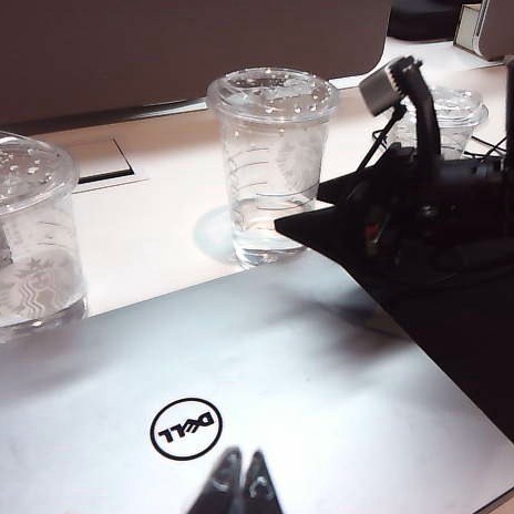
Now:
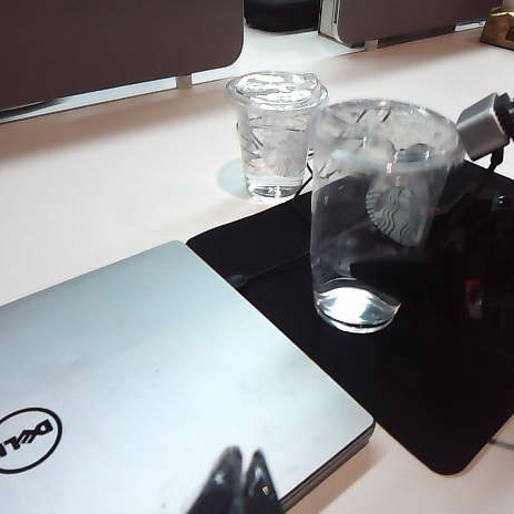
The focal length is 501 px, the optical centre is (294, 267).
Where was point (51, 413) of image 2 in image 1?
[212, 406]
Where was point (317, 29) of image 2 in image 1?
[453, 40]
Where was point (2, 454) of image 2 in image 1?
[169, 440]
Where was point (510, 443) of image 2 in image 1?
out of view
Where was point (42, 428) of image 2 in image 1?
[204, 419]
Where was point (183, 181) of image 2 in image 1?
hidden
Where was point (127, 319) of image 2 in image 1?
[277, 323]
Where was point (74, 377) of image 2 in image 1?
[231, 373]
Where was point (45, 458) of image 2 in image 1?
[208, 449]
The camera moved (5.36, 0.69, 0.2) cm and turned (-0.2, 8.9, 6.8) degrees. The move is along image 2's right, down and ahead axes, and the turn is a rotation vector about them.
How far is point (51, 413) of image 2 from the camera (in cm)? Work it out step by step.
In image 1: (212, 406)
Lens distortion: small
Without the rotation = (212, 406) rotated by (0.2, -8.9, -6.8) degrees = (148, 423)
Disparity in x = 148 - 51 = 97 px
Pixels from centre = 148 - 294 = -146 px
Depth = (focal length × move right - pixels from centre × move ahead) / disparity = (501 × 5.36 - (-146) × 0.2) / 97 = (2685.36 - (-29.2)) / 97 = 2714.56 / 97 = 28.0 cm
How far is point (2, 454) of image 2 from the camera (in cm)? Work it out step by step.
In image 1: (169, 440)
Lens distortion: small
Without the rotation = (169, 440) rotated by (0.2, -8.9, -6.8) degrees = (106, 466)
Disparity in x = 106 - 2 = 104 px
Pixels from centre = 106 - 294 = -188 px
Depth = (focal length × move right - pixels from centre × move ahead) / disparity = (501 × 5.36 - (-188) × 0.2) / 104 = (2685.36 - (-37.6)) / 104 = 2722.96 / 104 = 26.2 cm
